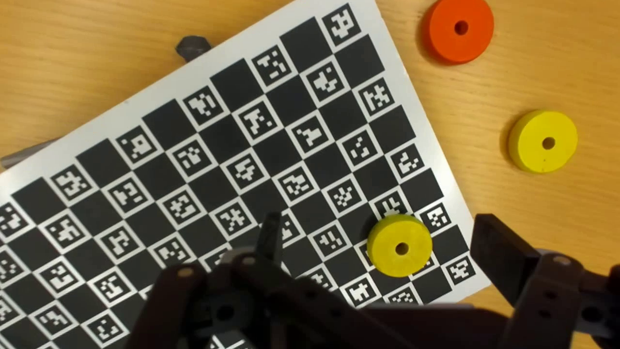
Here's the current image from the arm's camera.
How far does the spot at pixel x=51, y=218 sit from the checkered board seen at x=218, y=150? 9.7 centimeters.
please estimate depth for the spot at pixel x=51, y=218 18.9 centimeters.
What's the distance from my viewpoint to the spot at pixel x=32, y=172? 18.2 centimeters.
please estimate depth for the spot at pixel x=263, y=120 18.5 centimeters.
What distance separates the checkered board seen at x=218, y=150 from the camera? 18.7 centimeters.
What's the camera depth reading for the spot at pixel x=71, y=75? 19.3 centimeters.
